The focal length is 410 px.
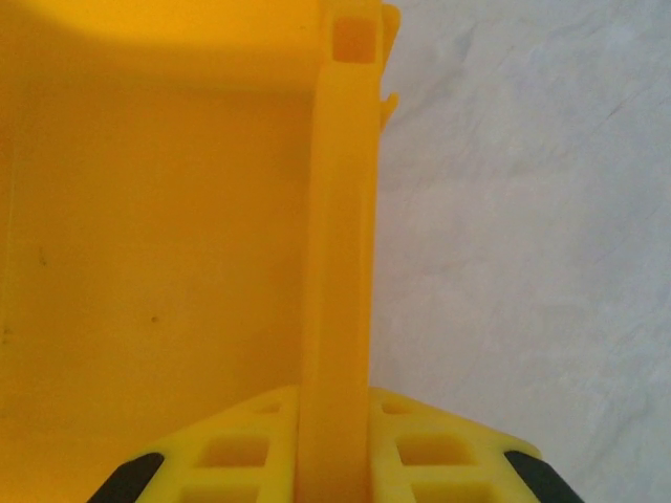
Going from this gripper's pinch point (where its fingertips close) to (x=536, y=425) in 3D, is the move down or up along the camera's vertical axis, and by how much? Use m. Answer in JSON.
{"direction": "down", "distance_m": 0.024}

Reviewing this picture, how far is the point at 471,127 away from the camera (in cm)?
14.2

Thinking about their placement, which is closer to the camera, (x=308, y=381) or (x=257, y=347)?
(x=308, y=381)

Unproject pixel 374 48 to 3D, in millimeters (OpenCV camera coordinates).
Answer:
(7, -33, 67)

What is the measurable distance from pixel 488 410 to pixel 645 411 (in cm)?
5.5

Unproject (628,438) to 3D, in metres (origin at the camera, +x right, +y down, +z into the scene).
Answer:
(0.103, 0.064, 0.140)

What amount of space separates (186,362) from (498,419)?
4.19 inches

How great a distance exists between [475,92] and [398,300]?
3.02 inches

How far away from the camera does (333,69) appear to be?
6.6cm

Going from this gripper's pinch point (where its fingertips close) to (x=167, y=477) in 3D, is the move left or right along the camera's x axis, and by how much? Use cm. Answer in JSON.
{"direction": "left", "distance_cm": 2.3}

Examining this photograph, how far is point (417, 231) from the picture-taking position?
140mm

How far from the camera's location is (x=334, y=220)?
2.53 inches

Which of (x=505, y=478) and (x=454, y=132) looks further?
(x=454, y=132)

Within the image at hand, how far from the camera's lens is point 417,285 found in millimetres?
140

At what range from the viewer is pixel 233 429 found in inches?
2.78

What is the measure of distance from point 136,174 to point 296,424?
0.101m

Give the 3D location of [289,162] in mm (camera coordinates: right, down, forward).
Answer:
(-13, -30, 136)

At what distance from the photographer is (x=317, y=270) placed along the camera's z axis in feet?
0.212

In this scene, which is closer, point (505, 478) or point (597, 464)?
point (505, 478)

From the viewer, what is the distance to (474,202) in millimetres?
141

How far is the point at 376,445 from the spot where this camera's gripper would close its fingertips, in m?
0.029

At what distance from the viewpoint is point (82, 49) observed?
0.409 feet

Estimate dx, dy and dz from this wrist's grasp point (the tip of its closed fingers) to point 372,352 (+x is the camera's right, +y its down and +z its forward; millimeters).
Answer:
(14, -2, 46)

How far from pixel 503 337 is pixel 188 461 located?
4.45 inches

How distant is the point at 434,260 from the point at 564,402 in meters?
0.067
